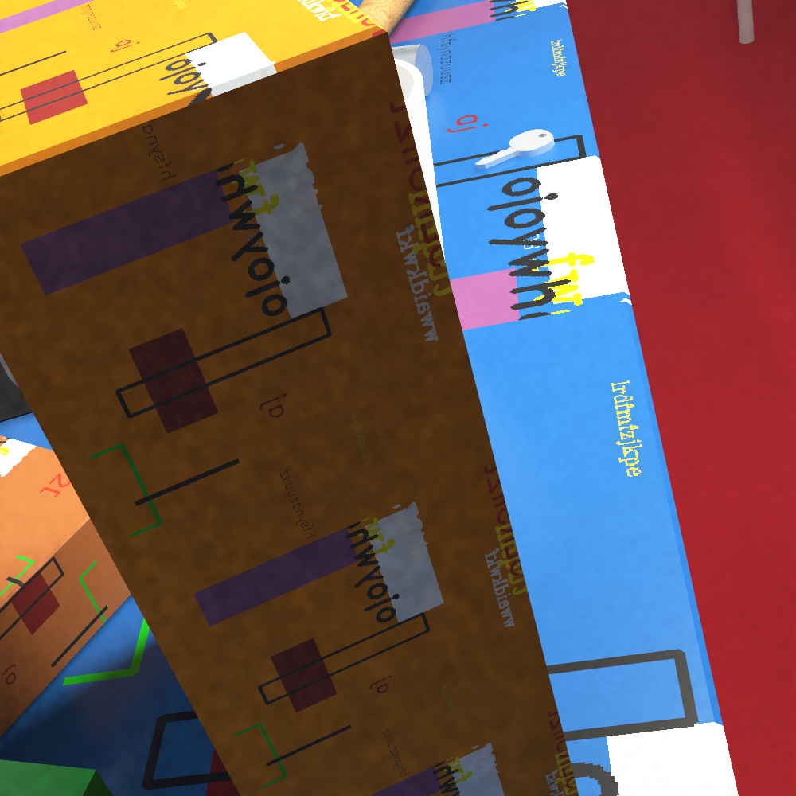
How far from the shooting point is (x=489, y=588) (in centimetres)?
18.9

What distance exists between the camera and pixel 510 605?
0.193 m

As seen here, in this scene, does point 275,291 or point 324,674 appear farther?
point 324,674

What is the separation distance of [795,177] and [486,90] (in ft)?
4.747

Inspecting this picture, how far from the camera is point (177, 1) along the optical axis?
0.162 metres

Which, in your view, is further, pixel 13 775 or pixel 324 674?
pixel 13 775

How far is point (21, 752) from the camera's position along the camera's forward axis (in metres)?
0.347

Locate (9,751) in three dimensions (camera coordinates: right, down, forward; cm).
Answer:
(-11.3, 10.3, 34.8)

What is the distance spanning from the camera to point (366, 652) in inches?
7.37

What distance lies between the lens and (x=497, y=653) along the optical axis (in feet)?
0.649

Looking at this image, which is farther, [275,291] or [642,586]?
[642,586]

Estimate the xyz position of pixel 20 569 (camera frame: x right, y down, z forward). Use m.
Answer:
(-0.112, 0.051, 0.354)

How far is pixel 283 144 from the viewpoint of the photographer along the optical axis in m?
0.139

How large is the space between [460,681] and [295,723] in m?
0.028

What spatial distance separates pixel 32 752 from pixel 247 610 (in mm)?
204

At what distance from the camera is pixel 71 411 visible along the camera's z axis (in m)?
0.148

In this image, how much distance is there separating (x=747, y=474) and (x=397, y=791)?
130.2 cm
